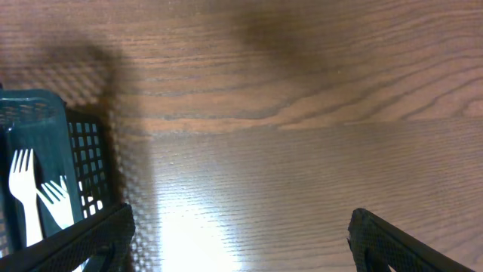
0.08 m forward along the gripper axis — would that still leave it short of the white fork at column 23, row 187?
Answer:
Yes.
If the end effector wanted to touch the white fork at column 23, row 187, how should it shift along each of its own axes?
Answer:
Left by 0.225 m, then down by 0.083 m, then forward by 0.133 m.
